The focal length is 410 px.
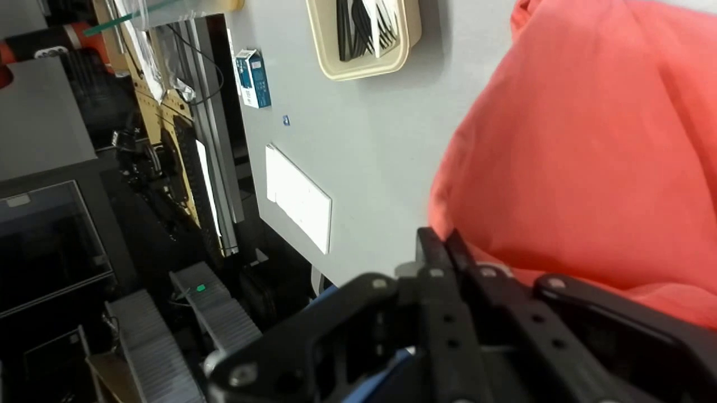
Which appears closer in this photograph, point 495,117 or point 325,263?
point 495,117

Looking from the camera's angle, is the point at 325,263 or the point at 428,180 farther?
the point at 325,263

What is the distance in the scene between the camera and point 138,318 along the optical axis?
8.542ft

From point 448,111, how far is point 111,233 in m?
3.18

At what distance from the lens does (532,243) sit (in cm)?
17.9

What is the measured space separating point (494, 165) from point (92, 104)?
9.607 ft

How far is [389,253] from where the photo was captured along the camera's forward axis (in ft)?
2.06

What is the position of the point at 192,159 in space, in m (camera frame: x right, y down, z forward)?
(-0.500, -0.127, 1.226)

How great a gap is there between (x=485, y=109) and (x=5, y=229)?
3.46 meters

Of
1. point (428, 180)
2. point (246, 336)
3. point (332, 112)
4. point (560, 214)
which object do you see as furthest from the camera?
point (246, 336)

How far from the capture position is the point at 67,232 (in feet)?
9.68

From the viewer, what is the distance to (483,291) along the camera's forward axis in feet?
0.39

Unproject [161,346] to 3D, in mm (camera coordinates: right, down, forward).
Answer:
(-1145, 834, 2370)

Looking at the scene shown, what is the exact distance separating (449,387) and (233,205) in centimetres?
126.3

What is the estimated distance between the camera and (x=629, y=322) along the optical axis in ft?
0.34

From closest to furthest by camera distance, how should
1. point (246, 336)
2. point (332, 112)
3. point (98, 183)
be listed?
point (332, 112) < point (246, 336) < point (98, 183)

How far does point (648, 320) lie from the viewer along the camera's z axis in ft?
0.34

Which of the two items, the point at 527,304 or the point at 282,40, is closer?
the point at 527,304

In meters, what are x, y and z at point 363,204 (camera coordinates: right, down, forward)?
(0.005, 0.004, 0.636)

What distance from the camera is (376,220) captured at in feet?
2.04

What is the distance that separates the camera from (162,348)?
7.744 feet

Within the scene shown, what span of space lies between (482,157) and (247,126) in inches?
32.18

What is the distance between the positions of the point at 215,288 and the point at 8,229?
1.43 metres
